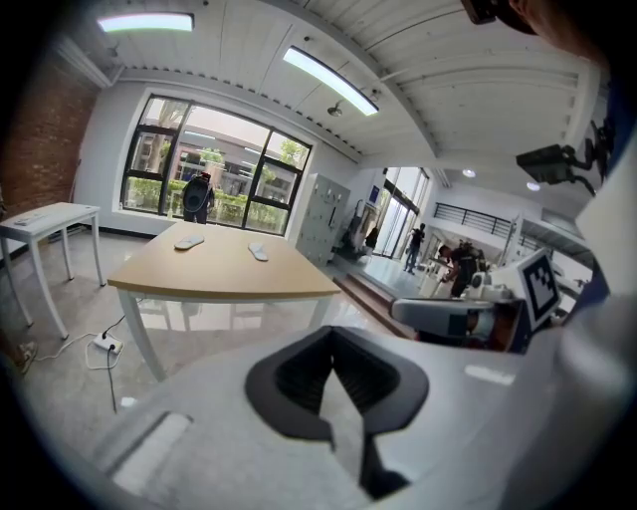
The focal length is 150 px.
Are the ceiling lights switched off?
No, they're on.
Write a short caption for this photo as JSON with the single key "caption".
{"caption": "Wrist-camera view of a bright indoor workspace with tables, large windows and people in the background"}
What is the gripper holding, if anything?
Nothing that can be seen.
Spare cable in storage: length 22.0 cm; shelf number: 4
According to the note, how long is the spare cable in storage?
22.0 cm
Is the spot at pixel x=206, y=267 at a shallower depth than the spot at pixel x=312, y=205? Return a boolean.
true
